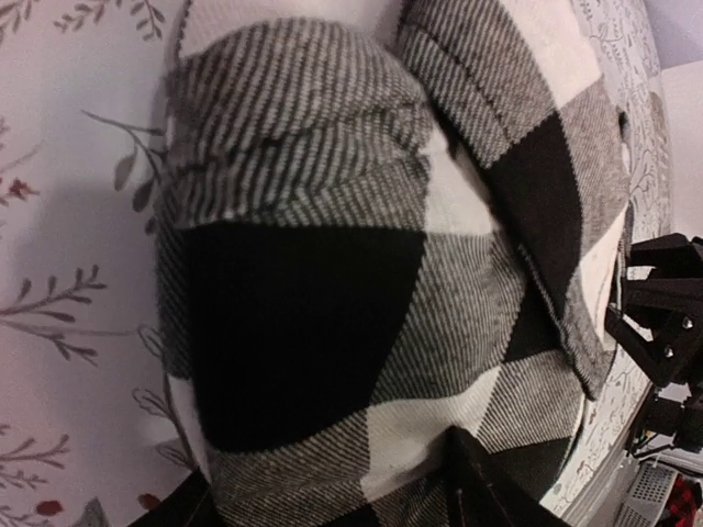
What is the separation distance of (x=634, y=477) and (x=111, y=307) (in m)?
1.059

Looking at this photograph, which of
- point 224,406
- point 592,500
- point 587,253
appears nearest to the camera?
point 224,406

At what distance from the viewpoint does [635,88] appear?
0.309 metres

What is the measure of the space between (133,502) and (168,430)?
27 mm

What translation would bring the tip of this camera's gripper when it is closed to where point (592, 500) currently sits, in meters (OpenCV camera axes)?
(0.325, 0.269, 0.258)

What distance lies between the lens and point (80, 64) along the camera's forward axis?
65 mm

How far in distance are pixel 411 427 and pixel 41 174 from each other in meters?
0.102

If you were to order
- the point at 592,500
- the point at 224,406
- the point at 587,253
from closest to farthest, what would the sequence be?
1. the point at 224,406
2. the point at 587,253
3. the point at 592,500

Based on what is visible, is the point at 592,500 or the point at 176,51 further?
the point at 592,500

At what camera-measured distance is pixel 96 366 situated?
74 mm

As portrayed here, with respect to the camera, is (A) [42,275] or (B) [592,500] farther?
(B) [592,500]

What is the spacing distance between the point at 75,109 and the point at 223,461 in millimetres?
84

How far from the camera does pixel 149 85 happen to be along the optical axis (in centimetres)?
7.6

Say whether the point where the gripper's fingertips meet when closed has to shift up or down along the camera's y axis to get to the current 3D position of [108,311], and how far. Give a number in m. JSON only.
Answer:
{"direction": "up", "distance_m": 0.039}

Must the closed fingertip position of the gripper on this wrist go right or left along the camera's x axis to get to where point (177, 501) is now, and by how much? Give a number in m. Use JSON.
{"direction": "left", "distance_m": 0.034}

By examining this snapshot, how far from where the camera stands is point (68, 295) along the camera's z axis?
70mm

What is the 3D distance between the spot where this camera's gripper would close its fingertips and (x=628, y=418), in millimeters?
534

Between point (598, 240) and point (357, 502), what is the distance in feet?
0.301

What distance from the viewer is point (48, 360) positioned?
0.220 ft

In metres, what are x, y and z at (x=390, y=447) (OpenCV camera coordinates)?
(0.009, 0.042, 0.076)

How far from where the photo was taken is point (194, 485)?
2.50 inches

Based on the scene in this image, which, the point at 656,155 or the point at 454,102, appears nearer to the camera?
the point at 454,102

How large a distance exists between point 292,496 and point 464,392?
4.6 centimetres

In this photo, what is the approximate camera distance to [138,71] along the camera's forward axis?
0.074 meters

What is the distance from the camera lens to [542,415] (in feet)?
0.315

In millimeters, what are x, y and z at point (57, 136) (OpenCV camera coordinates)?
(-67, -28, 65)

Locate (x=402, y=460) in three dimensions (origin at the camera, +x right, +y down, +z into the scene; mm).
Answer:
(13, 48, 79)
